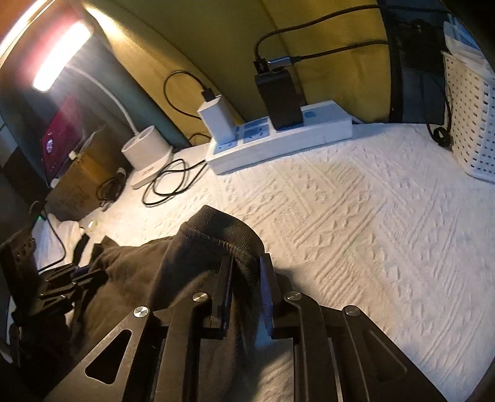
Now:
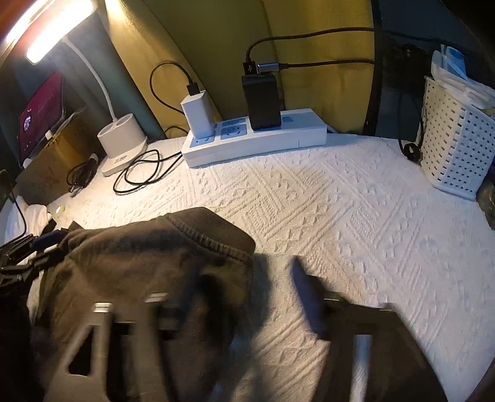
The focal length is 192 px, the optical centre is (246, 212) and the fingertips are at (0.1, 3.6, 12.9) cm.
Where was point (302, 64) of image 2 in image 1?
[314, 54]
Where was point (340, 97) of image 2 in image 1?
[360, 85]
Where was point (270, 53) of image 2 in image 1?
[280, 47]
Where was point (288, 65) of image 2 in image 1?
[300, 58]
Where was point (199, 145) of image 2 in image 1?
[222, 151]
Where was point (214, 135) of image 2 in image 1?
[236, 139]
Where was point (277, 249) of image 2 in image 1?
[306, 257]
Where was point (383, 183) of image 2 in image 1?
[415, 174]
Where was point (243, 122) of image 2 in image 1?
[265, 122]
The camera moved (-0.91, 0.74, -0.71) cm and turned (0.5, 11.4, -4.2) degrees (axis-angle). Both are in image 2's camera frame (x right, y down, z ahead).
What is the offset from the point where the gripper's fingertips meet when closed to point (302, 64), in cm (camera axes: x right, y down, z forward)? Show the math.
In image 1: (314, 54)
Lens distortion: too large to triangulate
Depth by eye ≈ 16.3 cm
Right of the camera ≈ 6.4 cm
Down from the camera ≈ -17.0 cm
From the fingertips = (right, down, depth) - fingertips = (6.4, -17.0, 16.3) - (0.1, 3.6, 12.9) = (6.3, -20.6, 3.4) cm
Between the fingers? no
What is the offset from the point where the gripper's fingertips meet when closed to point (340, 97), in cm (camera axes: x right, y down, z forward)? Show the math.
In image 1: (360, 85)
Lens distortion: too large to triangulate
Depth by eye ≈ 19.0 cm
Right of the camera ≈ 11.9 cm
Down from the camera ≈ -14.7 cm
From the fingertips = (right, down, depth) - fingertips = (11.9, -14.7, 19.0) - (0.1, 3.6, 12.9) = (11.8, -18.3, 6.1) cm
Between the fingers? no
